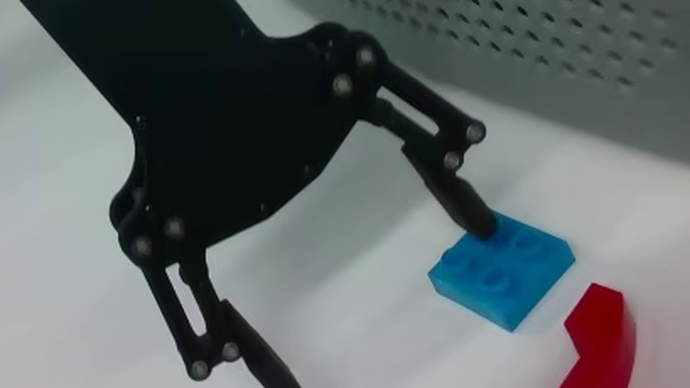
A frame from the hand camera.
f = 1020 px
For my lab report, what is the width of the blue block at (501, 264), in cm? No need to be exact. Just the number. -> 3
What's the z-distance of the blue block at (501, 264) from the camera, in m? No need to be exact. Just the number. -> 0.31
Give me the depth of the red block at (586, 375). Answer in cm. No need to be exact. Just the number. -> 27
